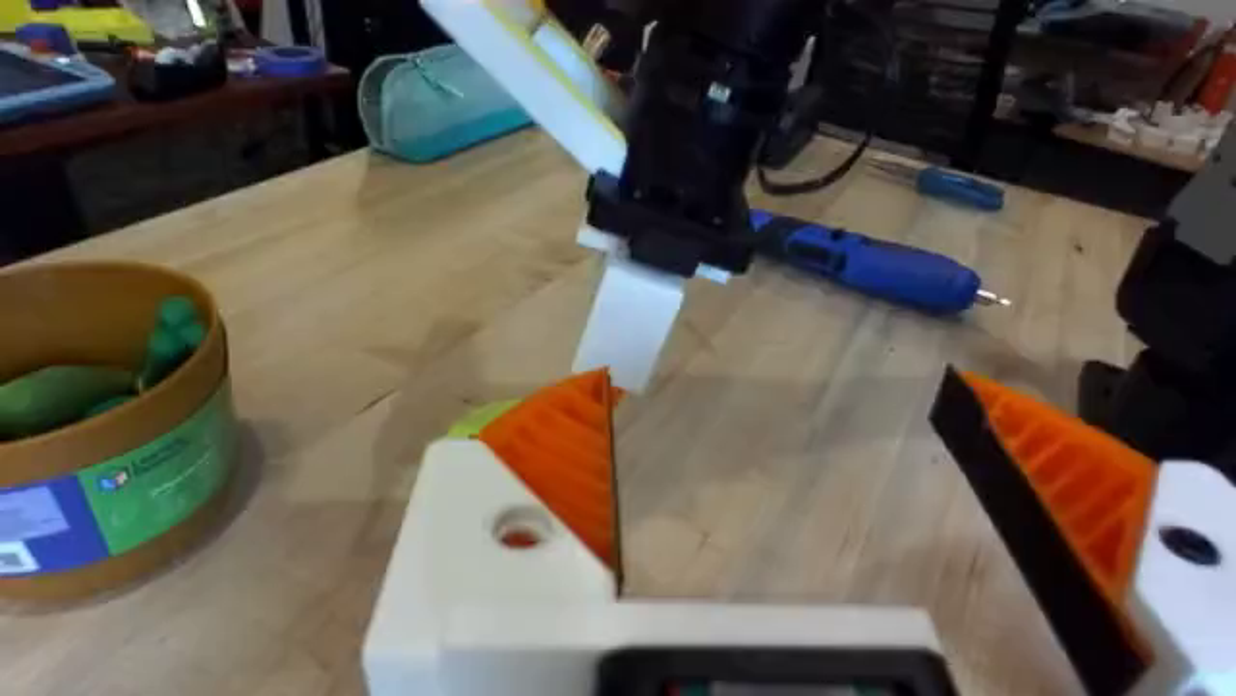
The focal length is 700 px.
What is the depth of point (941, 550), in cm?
37.0
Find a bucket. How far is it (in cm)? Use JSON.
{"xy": [107, 435], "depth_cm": 25.9}
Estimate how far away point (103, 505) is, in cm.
27.1
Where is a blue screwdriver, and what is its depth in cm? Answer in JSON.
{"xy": [862, 261], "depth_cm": 57.0}
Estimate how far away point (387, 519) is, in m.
0.35
